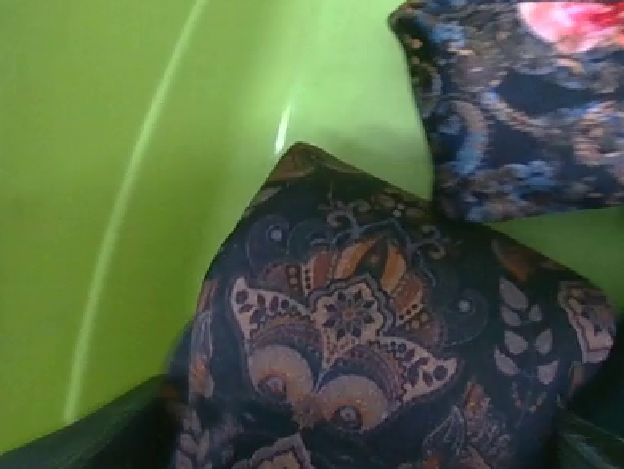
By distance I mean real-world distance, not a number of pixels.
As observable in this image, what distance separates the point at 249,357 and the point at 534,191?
57 mm

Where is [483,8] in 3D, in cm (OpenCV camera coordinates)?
(3.1, -4.0, 12.2)

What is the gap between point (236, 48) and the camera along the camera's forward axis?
0.476 ft

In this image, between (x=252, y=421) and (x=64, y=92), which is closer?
(x=252, y=421)

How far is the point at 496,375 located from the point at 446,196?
35 mm

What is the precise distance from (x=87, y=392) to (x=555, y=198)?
0.353 ft

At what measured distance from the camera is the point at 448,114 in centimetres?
12.2

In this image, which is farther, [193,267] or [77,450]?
[193,267]

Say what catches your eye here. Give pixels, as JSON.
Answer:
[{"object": "green bin", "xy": [127, 63]}]

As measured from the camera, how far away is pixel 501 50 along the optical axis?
12.0cm

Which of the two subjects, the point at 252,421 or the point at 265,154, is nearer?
the point at 252,421

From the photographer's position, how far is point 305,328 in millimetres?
107

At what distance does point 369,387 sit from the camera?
104 millimetres

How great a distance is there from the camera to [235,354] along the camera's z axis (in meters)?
0.108

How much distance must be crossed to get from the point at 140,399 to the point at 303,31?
0.259 feet

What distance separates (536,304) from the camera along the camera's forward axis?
0.110m

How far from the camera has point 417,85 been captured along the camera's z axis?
12.9 cm

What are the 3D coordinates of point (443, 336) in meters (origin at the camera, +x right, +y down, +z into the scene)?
(0.020, 0.015, 0.106)
